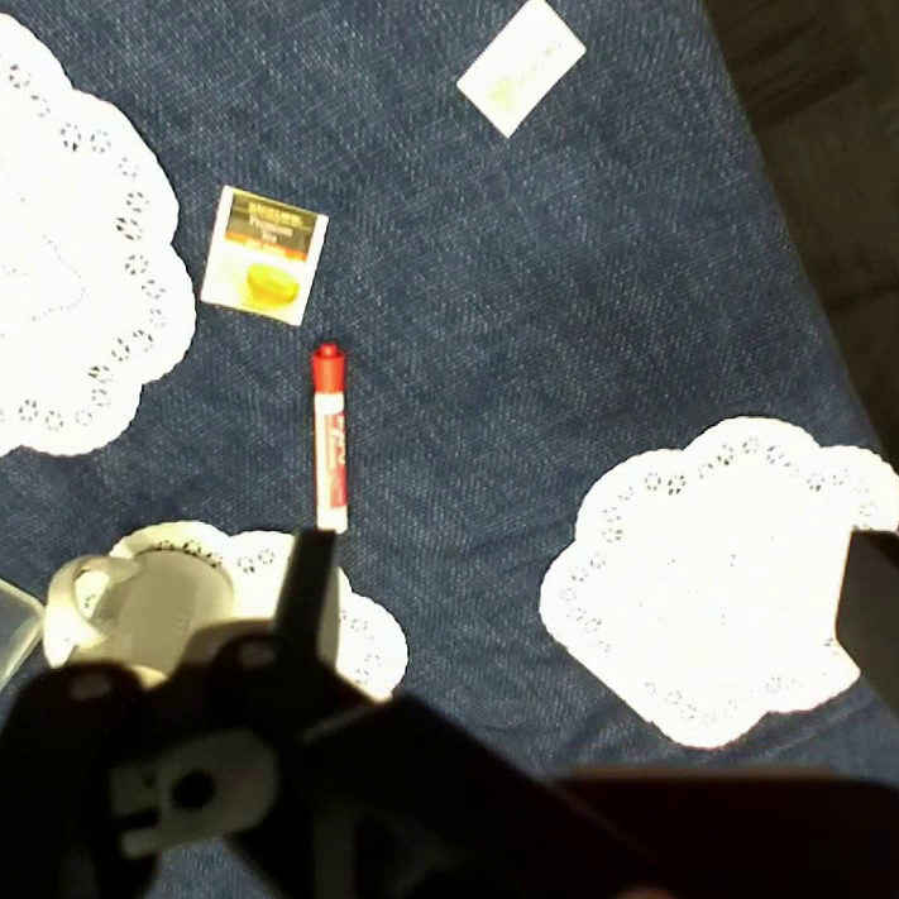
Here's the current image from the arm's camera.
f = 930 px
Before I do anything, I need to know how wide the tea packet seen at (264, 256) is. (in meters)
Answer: 0.06
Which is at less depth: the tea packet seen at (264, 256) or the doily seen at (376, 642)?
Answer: tea packet
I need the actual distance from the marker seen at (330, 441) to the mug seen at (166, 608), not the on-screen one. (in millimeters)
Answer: 134
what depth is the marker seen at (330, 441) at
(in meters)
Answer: 0.55
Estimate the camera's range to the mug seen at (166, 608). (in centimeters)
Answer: 53
